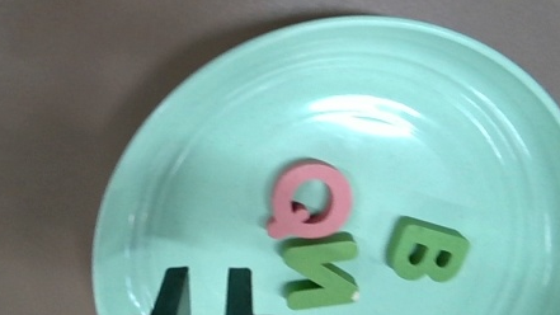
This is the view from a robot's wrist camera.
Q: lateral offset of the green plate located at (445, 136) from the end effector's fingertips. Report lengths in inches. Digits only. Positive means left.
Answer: -3.7
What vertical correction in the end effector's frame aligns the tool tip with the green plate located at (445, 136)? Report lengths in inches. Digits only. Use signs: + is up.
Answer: 1.9
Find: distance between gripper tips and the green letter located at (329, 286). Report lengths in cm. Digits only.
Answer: 6.5
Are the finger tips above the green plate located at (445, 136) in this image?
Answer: no
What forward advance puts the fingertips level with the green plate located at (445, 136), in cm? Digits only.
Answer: 3.8
